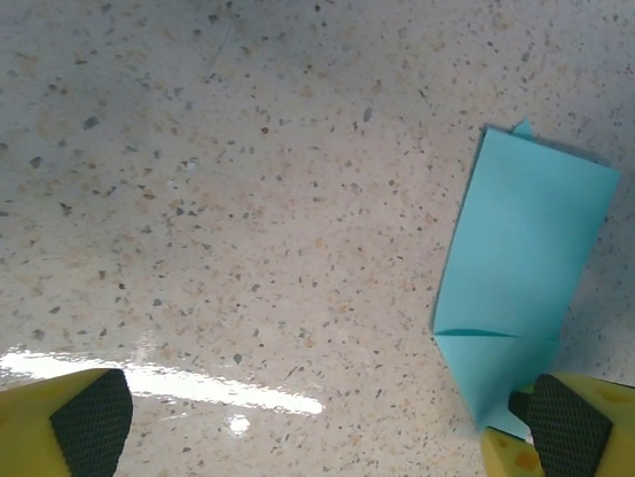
> Range to point (312, 271)?
A: 77.7 cm B: 17.6 cm C: 37.0 cm D: 8.4 cm
B: 17.6 cm
> i need the depth for point (566, 354)
A: 12.6 cm B: 26.4 cm
B: 26.4 cm
> Tell me the distance between point (287, 165) and point (312, 271).
A: 3.0 cm B: 4.3 cm C: 9.0 cm D: 6.2 cm
B: 4.3 cm
> What's the distance between point (100, 17) and point (566, 354)?
A: 56.4 cm B: 28.5 cm
B: 28.5 cm
> Now find how far point (178, 276) is from point (94, 294).
A: 1.3 cm B: 2.6 cm
B: 2.6 cm
> Please verify whether the lens is less than 6 cm from point (94, 294).
A: No B: Yes
A: No
> From the camera, how far is point (287, 165)?
A: 16.1 cm B: 10.3 cm
A: 16.1 cm
